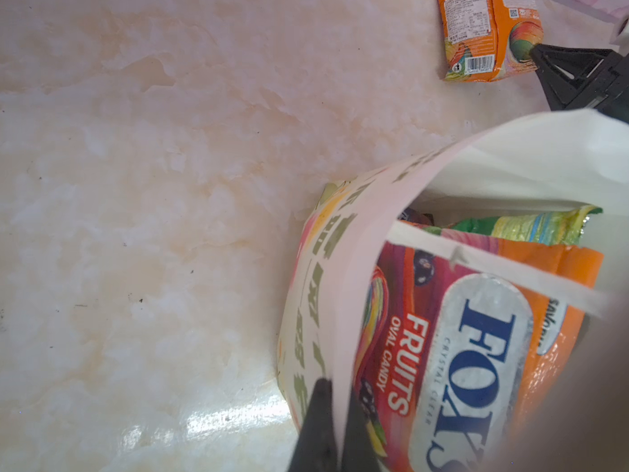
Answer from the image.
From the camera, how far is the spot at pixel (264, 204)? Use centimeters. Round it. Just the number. 32
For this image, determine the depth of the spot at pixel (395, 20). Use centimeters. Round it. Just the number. 36
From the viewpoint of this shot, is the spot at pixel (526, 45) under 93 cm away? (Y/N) Y
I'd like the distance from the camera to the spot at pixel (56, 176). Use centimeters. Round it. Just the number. 27
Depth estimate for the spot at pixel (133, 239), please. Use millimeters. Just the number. 283
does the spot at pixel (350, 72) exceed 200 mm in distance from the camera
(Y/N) Y
